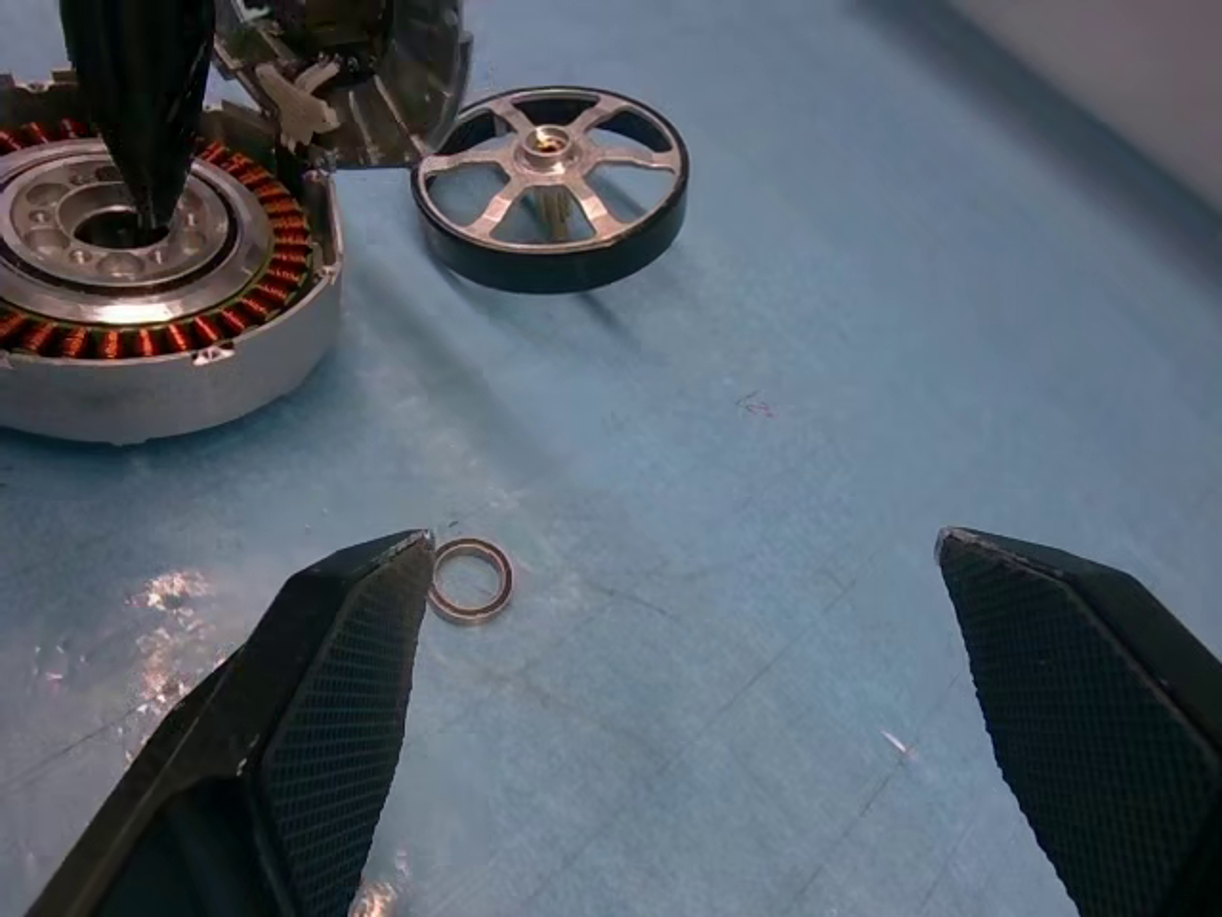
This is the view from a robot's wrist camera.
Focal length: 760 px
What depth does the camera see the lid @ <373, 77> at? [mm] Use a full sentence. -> The lid @ <373, 77> lies at roughly 166 millimetres from the camera.
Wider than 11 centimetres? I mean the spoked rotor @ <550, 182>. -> No
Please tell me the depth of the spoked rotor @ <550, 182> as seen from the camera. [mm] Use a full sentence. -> The spoked rotor @ <550, 182> is at a depth of 223 millimetres.
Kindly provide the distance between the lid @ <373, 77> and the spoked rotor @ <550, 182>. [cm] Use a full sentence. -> The estimated distance from the spoked rotor @ <550, 182> to the lid @ <373, 77> is 6.7 centimetres.
